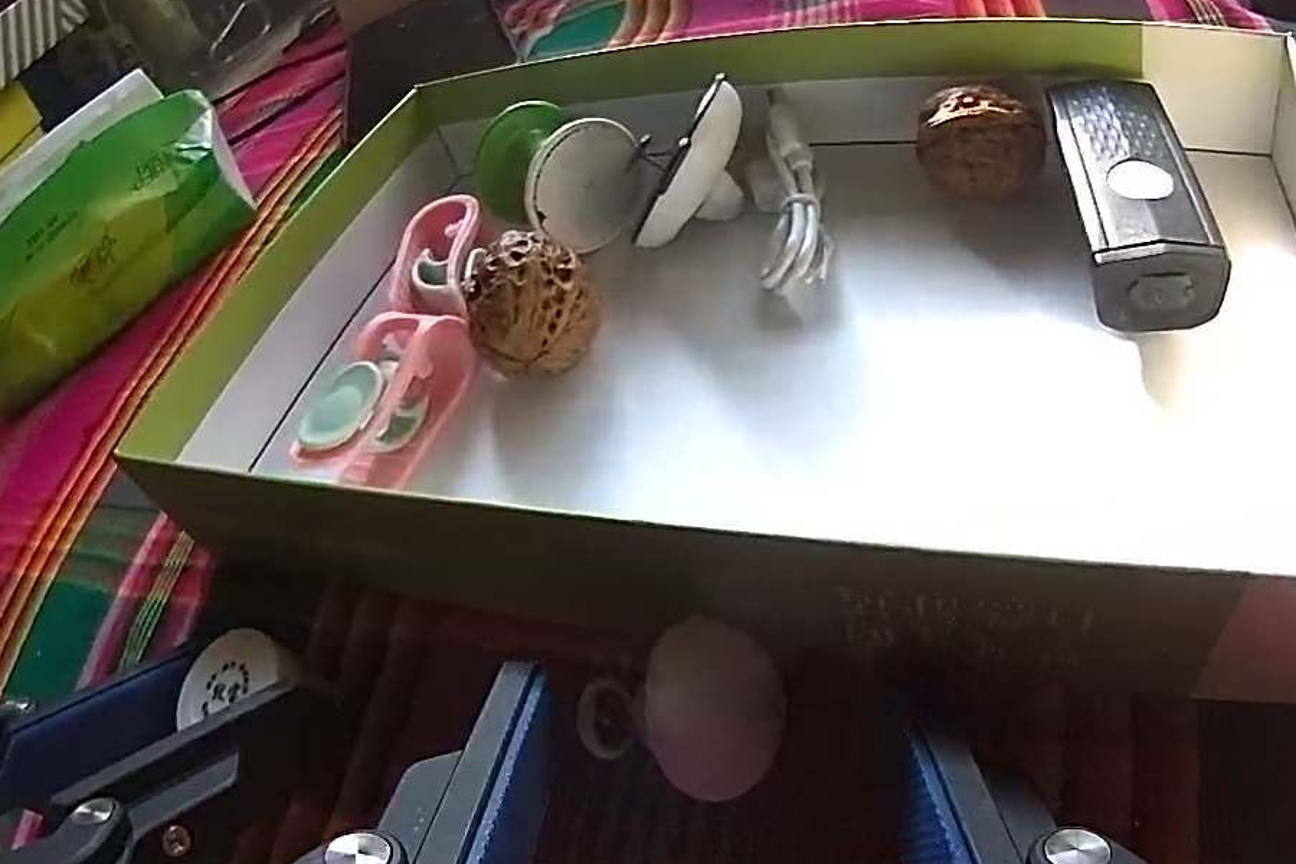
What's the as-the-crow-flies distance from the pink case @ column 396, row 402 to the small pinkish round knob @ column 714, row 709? 9.9 cm
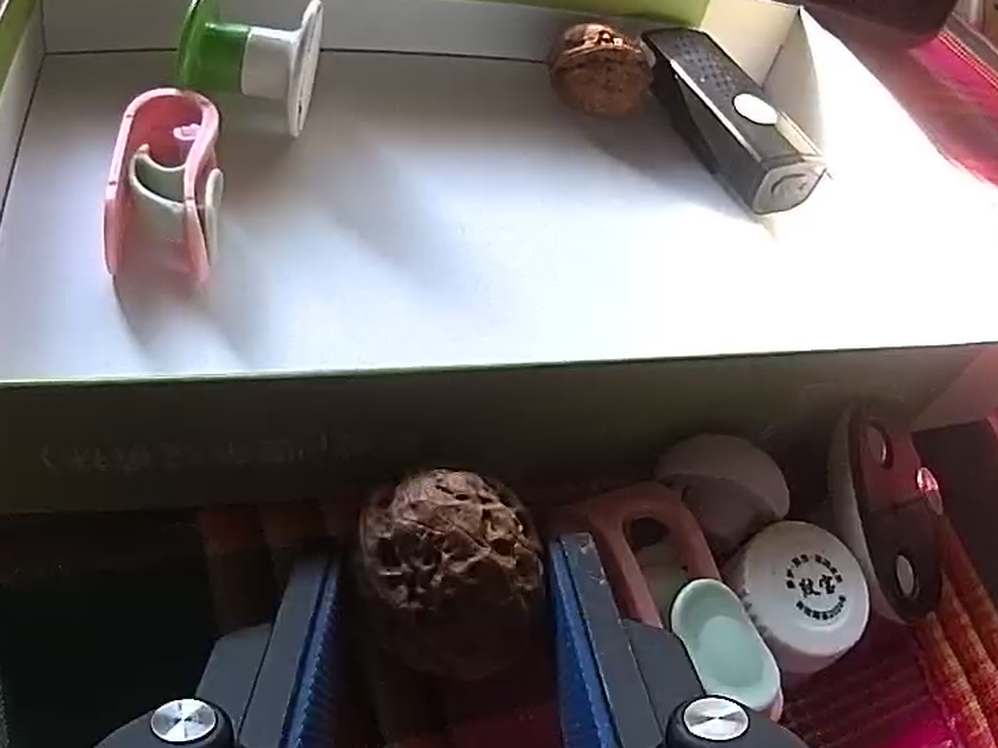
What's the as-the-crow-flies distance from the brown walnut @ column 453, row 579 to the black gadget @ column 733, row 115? 16.5 cm
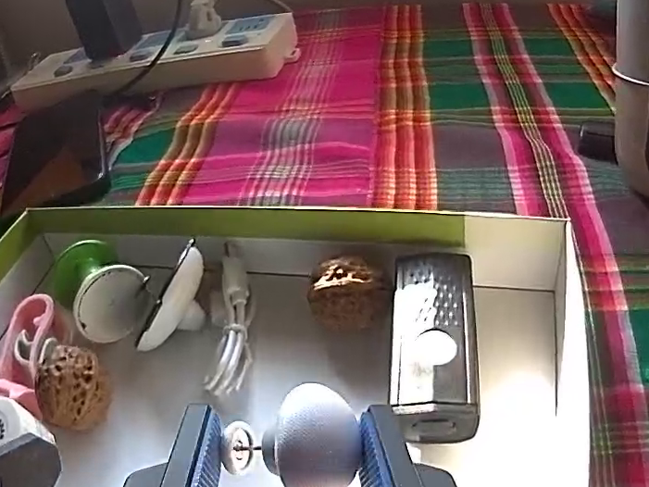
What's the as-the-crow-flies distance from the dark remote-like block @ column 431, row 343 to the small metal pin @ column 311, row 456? 7.6 cm
